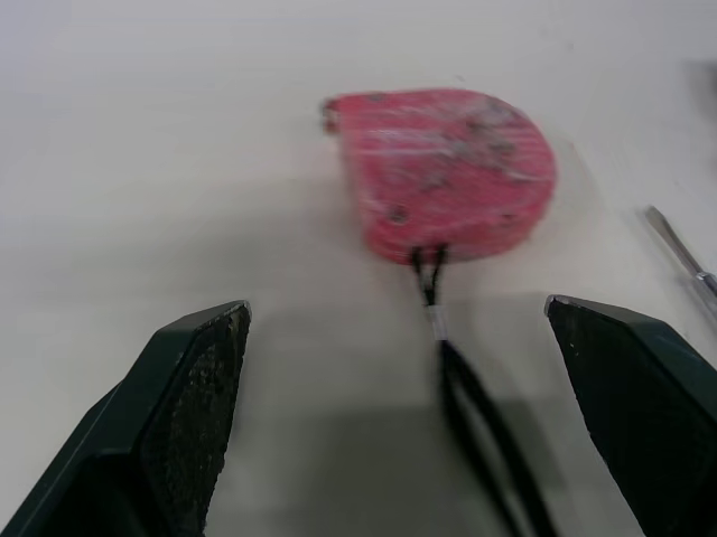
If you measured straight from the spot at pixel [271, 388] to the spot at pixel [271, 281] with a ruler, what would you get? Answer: 2.8 centimeters
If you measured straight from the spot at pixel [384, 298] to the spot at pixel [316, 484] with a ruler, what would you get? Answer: 4.5 centimeters
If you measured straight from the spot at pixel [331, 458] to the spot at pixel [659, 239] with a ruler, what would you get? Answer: 10.8 centimeters
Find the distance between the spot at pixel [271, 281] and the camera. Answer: 11.3 centimeters
